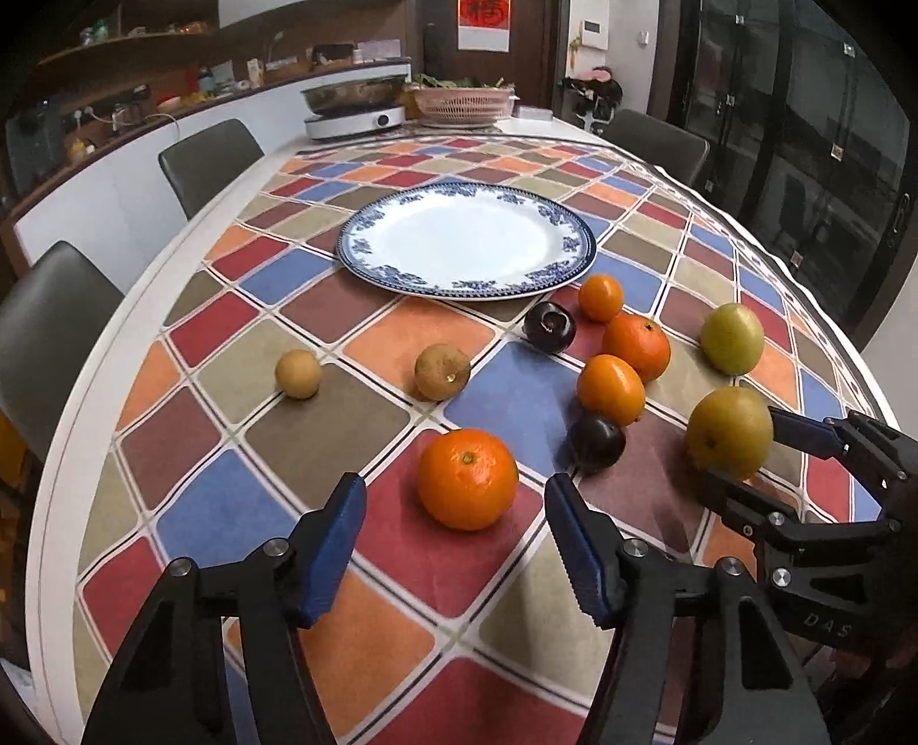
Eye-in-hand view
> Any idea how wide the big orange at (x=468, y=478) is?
around 3.9 centimetres
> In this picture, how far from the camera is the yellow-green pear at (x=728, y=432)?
around 12.3 centimetres
